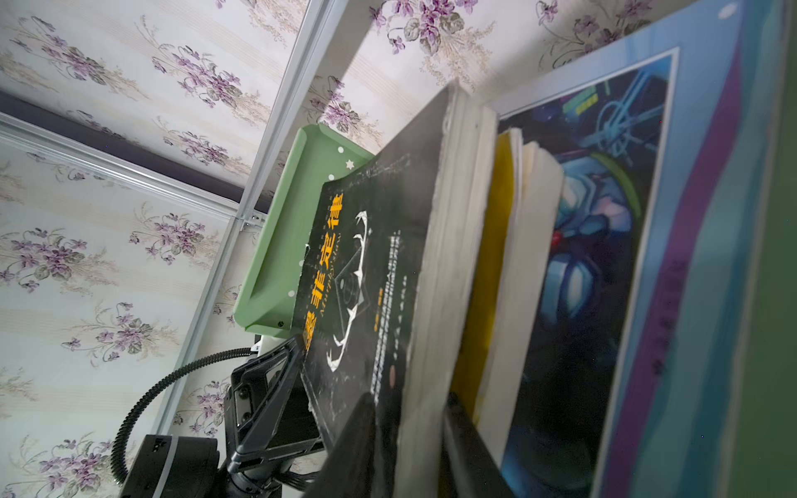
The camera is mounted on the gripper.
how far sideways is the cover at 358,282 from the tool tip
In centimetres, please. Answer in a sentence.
It comes to 2.0 cm to the left.
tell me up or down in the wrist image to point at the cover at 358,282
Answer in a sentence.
Go up to aim at the cover at 358,282.
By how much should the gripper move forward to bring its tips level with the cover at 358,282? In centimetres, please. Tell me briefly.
Still 5.1 cm.
